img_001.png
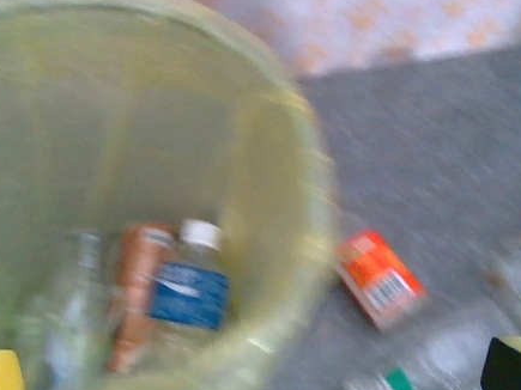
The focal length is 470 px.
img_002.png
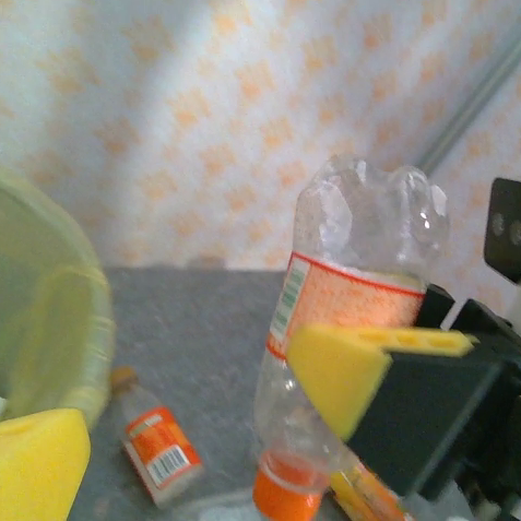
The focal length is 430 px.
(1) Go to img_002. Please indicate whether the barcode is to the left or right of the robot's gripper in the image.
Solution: Left
